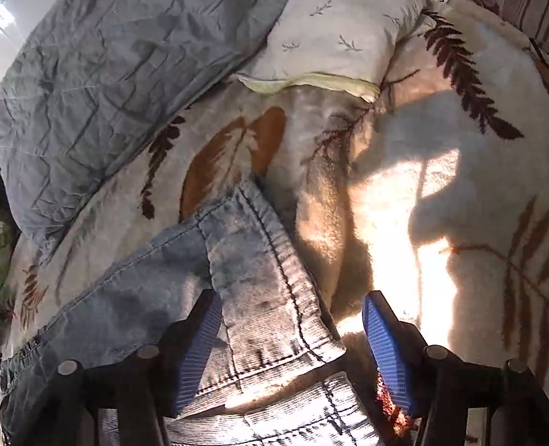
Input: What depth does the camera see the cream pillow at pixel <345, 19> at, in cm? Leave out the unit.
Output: 21.5
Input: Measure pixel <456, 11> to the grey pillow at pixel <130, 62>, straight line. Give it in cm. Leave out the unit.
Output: 38.7
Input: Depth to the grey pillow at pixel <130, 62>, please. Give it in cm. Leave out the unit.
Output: 27.0
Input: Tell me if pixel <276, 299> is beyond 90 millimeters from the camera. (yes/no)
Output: Yes
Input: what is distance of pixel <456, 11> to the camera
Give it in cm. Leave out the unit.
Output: 22.7
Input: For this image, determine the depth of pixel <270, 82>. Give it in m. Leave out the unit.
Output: 0.292
